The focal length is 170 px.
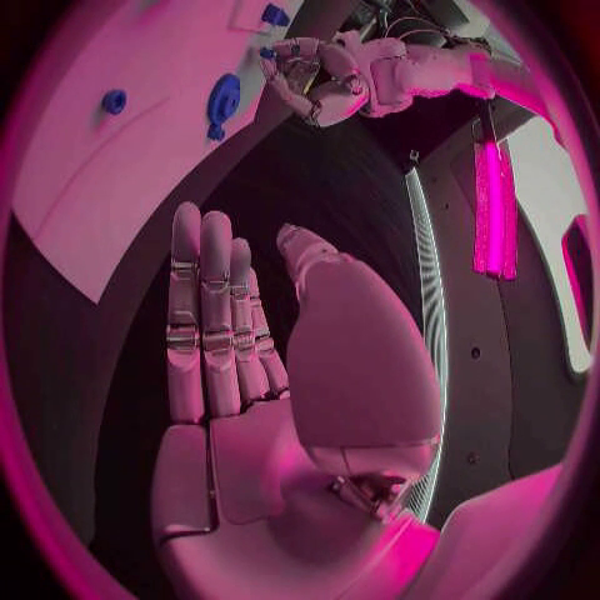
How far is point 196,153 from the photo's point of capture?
0.597 feet

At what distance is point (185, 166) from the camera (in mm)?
175

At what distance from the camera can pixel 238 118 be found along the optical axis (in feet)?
0.743

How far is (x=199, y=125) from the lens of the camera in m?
0.150

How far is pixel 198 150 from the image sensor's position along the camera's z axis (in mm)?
180

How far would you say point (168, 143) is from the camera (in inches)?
4.67
